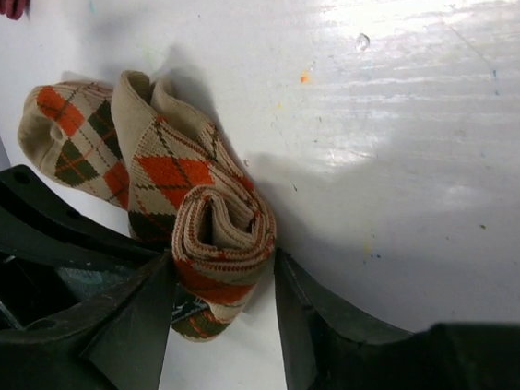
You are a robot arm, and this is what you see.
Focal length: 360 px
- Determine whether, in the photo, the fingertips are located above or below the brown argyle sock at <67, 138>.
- below
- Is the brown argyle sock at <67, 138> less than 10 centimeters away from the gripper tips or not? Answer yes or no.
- no
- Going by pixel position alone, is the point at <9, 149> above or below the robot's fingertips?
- above
